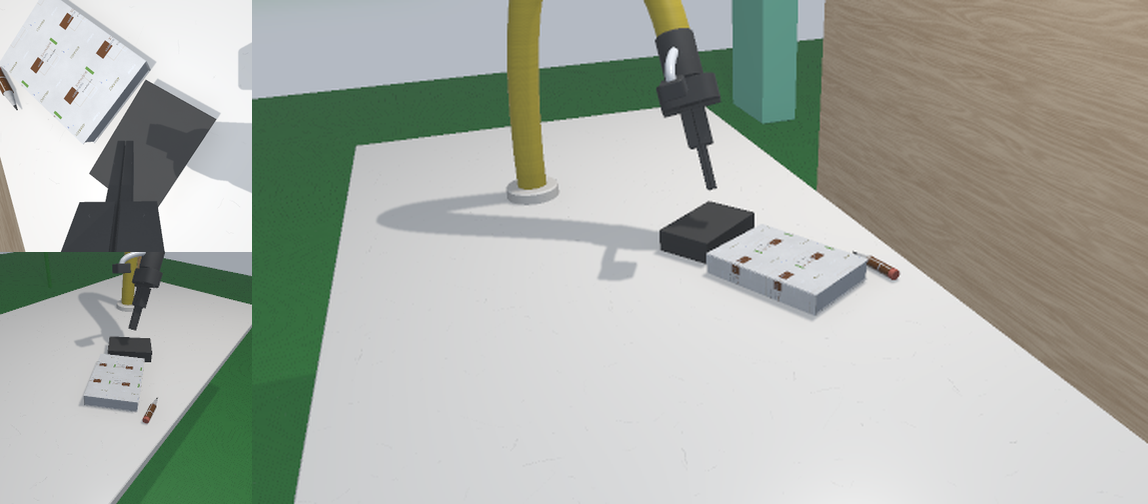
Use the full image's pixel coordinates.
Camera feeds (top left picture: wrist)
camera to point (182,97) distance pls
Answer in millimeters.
216 millimeters
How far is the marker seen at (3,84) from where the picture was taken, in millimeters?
288 millimeters
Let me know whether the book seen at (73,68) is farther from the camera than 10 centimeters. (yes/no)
Yes
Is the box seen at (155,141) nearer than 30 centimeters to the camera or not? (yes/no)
Yes
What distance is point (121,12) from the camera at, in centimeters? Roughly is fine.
25 centimeters
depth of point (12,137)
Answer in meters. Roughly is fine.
0.29 meters
